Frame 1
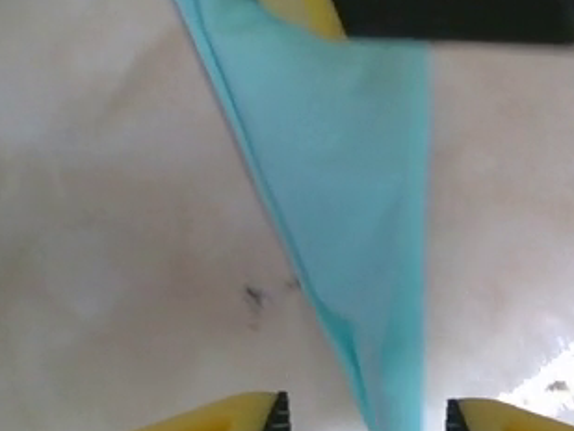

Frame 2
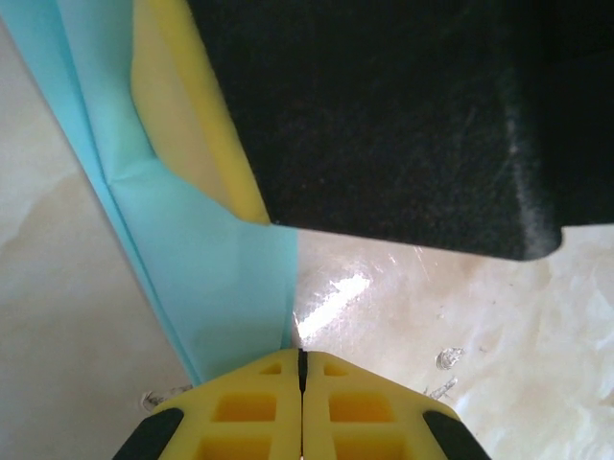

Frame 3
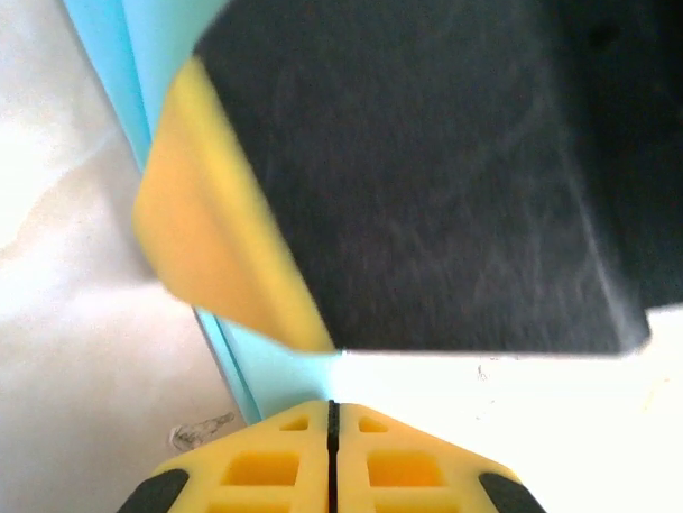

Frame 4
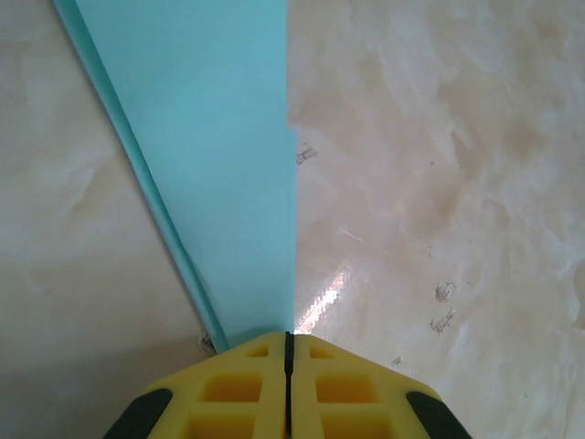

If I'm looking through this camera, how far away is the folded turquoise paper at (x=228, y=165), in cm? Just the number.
9.5
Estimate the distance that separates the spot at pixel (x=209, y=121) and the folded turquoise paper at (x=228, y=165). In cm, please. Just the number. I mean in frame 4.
1.2
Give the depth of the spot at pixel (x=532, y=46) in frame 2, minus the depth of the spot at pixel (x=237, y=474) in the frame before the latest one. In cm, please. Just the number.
-3.1
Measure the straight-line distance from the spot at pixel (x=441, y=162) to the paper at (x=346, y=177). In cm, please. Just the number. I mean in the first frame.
1.8
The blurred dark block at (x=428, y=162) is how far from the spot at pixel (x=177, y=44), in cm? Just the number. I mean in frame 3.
6.2
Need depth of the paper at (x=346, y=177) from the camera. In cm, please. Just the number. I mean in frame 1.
13.8
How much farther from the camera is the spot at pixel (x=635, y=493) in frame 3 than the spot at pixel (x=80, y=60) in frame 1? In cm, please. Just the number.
2.7
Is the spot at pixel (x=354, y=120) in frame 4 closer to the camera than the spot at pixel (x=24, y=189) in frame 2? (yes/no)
no
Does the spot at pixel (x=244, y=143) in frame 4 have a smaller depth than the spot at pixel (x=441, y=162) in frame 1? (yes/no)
yes
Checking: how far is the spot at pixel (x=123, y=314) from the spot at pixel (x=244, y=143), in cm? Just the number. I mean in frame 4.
5.2
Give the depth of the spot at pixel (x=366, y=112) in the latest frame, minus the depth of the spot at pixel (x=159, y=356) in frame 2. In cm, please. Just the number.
3.6
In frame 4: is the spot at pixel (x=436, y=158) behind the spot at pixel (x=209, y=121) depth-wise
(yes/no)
yes
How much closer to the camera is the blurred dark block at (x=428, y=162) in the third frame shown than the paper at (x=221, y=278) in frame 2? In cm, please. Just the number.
4.4
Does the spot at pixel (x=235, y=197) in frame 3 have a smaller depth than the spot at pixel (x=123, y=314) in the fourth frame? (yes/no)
yes
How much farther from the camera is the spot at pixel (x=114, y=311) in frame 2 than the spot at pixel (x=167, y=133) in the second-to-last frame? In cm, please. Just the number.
2.9
